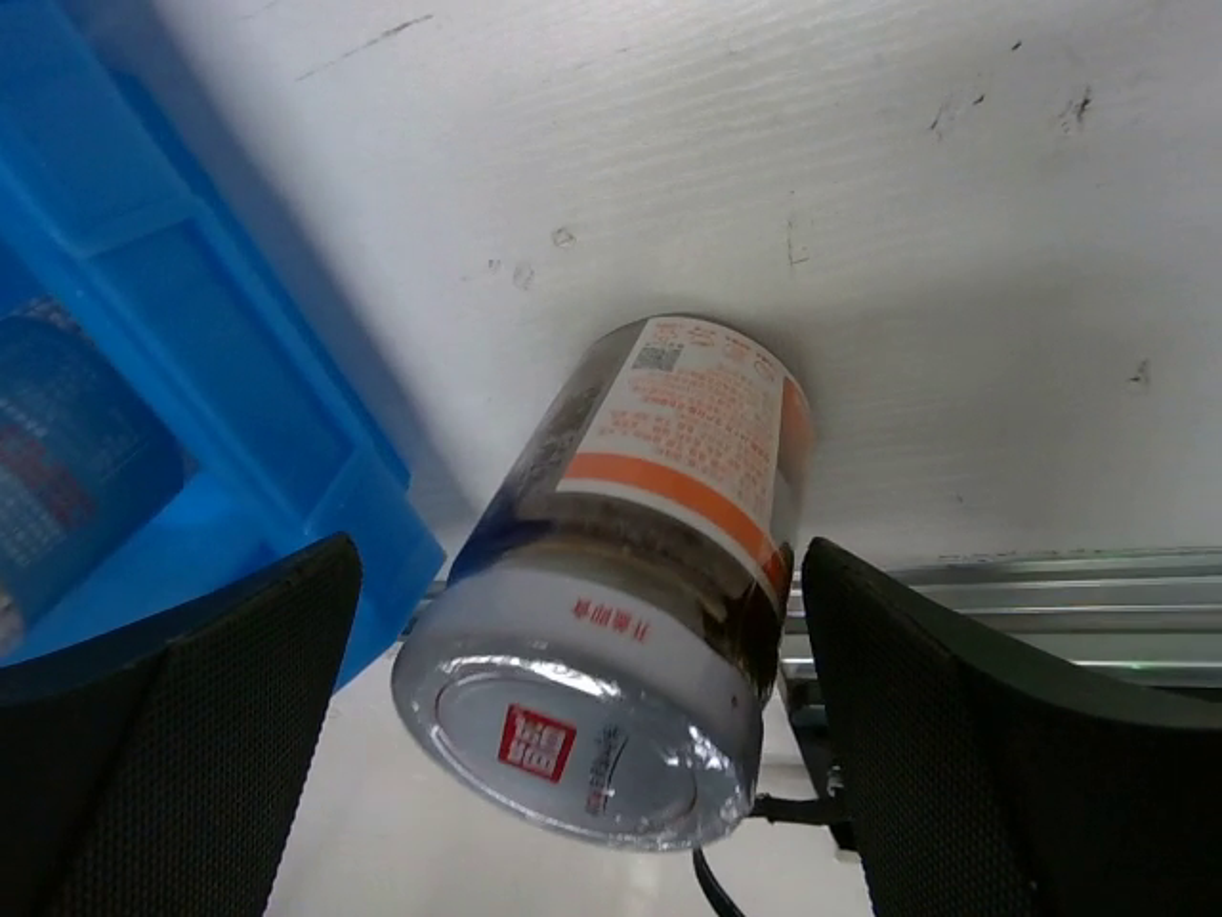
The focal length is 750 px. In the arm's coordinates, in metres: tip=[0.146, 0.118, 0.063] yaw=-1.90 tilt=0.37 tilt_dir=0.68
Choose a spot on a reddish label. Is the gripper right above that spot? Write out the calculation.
Reddish label: at (537, 744)
Going straight down, the gripper lands at: (579, 553)
Error right in the image ≈ 0.007 m (measured parallel to the ground, though from here the point appears left of the landing spot)
Error up in the image ≈ -0.003 m
Image right, in the arm's axes = (cos(yaw), sin(yaw)) = (cos(-1.90), sin(-1.90)) = (-0.323, -0.946)
Image up, in the arm's axes = (-sin(yaw), cos(yaw)) = (0.946, -0.323)
Move = error right × image right + error up × image up = 0.007 × (-0.323, -0.946) + (-0.003) × (0.946, -0.323) = (-0.005, -0.006) m
Target = tip + move = (0.146, 0.118) + (-0.005, -0.006) = (0.141, 0.112) m
Distance to move = √((-0.005)² + (-0.006)²) = 0.008 m
Lined up (within 0.02 m)? 0.008 < 0.02, so yes
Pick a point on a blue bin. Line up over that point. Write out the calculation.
Blue bin: at (117, 230)
Going straight down, the gripper lands at: (579, 553)
Error right in the image ≈ -0.099 m
Error up in the image ≈ 0.051 m
Image right, in the arm's axes = (cos(yaw), sin(yaw)) = (cos(-1.90), sin(-1.90)) = (-0.323, -0.946)
Image up, in the arm's axes = (-sin(yaw), cos(yaw)) = (0.946, -0.323)
Move = error right × image right + error up × image up = -0.099 × (-0.323, -0.946) + 0.051 × (0.946, -0.323) = (0.080, 0.077) m
Target = tip + move = (0.146, 0.118) + (0.080, 0.077) = (0.226, 0.195) m
Distance to move = √(0.080² + 0.077²) = 0.111 m
Lined up already (within 0.02 m)? 0.111 ≥ 0.02, so no
